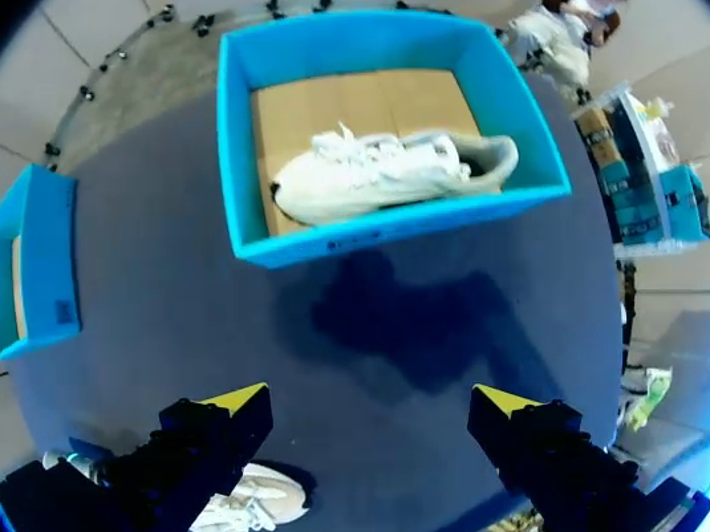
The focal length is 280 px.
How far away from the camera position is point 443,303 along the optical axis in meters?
0.371

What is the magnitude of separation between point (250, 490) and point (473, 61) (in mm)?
727

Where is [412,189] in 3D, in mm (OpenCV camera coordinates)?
(59, -81, 281)

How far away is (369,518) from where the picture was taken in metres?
0.333

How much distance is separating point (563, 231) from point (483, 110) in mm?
257

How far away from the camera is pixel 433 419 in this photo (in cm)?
35.7

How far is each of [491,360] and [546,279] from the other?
0.170 metres

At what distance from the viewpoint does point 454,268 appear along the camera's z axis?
37.6 centimetres

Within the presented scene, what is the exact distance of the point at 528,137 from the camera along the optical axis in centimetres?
29.6

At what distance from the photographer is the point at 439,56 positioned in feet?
1.176

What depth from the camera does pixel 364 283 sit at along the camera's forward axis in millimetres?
364

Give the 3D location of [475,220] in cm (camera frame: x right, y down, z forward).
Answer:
(16.4, -6.4, 35.5)

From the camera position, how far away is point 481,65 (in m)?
0.326

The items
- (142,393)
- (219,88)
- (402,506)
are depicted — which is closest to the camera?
(219,88)

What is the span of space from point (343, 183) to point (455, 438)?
40.2cm

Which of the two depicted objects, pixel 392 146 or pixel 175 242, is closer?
pixel 392 146

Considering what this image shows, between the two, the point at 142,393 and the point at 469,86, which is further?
the point at 469,86

